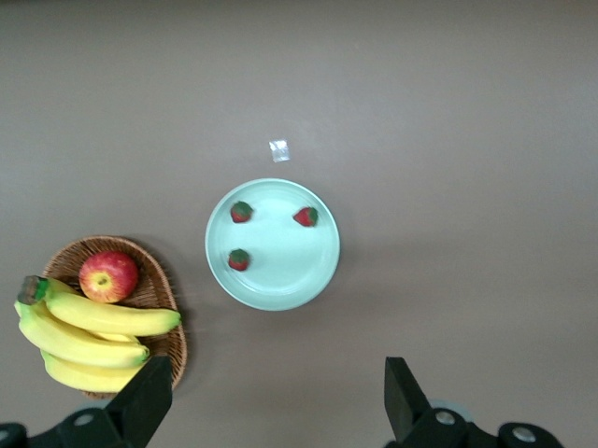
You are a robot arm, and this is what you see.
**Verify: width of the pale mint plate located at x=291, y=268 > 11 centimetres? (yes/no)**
yes

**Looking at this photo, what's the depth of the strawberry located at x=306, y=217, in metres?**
~0.524 metres

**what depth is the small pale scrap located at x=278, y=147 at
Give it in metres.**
~0.543 metres

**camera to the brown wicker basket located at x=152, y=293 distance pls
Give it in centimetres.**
~56.9 centimetres

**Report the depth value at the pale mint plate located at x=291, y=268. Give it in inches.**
~22.0 inches

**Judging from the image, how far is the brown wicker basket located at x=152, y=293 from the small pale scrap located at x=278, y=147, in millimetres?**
~303 millimetres

